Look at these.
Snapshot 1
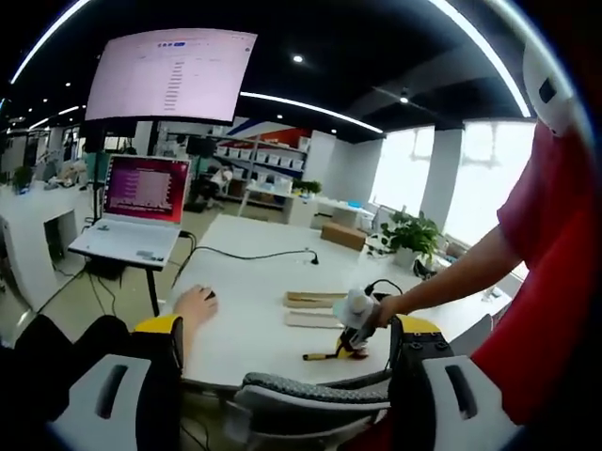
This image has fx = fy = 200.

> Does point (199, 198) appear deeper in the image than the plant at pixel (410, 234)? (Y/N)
Y
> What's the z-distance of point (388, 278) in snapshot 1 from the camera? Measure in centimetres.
The depth is 90.1 cm.
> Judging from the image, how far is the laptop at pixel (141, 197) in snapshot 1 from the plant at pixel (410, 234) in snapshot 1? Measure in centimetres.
Roughly 136.4 cm.
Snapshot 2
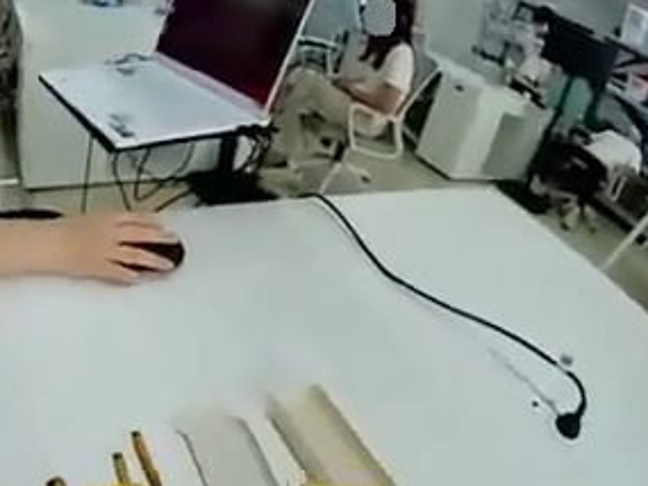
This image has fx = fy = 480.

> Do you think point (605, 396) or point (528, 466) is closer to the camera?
Looks like point (528, 466).
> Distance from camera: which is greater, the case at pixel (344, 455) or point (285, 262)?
Point (285, 262) sits farther back.
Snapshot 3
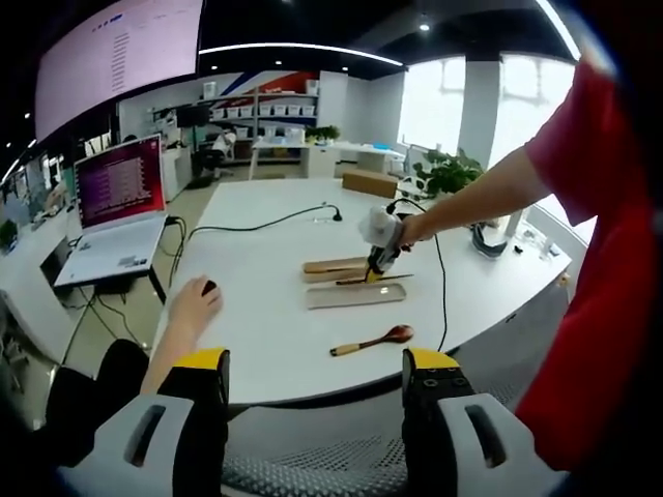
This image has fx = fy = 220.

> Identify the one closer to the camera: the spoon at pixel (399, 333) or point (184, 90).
the spoon at pixel (399, 333)
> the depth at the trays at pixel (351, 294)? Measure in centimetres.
I'd say 50.2 cm.
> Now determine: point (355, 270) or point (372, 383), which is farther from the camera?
Looks like point (355, 270).
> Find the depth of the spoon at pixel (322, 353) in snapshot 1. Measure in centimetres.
Approximately 40.8 cm.
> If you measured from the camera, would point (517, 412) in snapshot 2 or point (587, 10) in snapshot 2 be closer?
That would be point (517, 412) in snapshot 2.
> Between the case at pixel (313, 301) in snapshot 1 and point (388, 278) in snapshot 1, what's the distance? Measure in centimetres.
They're about 50.6 cm apart.
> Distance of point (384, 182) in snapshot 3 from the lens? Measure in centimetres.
Roughly 109.2 cm from the viewpoint.
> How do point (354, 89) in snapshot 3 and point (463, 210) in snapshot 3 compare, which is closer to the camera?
Point (463, 210) in snapshot 3.
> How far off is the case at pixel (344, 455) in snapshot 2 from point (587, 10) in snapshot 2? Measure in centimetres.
650.6 cm or so.
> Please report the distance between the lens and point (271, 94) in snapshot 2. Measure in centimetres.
Looks like 69.6 cm.
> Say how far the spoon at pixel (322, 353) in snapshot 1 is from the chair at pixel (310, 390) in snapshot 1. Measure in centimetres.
Roughly 36.8 cm in a straight line.
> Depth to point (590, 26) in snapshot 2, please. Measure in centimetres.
Estimated at 496.6 cm.
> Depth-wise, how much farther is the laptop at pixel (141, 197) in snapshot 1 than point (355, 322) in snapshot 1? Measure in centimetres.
Roughly 22.5 cm.
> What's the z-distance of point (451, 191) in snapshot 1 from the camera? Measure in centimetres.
Roughly 220.1 cm.
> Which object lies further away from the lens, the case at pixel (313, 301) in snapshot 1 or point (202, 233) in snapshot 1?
Point (202, 233) in snapshot 1, by depth.
